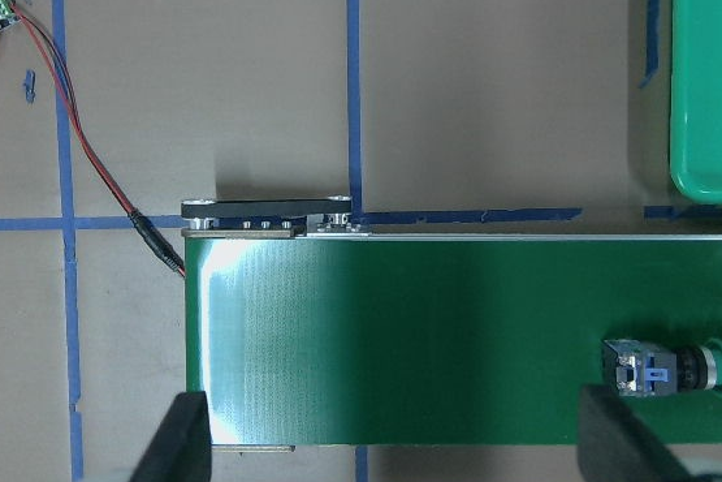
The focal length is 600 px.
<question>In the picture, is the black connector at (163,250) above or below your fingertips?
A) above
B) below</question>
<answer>A</answer>
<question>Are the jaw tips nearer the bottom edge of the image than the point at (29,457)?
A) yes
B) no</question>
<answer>B</answer>
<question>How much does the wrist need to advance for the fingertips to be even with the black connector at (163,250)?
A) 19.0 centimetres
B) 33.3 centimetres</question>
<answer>B</answer>
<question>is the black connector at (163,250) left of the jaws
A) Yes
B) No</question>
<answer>A</answer>
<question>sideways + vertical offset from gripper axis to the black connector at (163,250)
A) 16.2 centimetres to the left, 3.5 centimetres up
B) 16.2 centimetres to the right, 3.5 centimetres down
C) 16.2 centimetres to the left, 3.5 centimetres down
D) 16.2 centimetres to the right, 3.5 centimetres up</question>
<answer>C</answer>
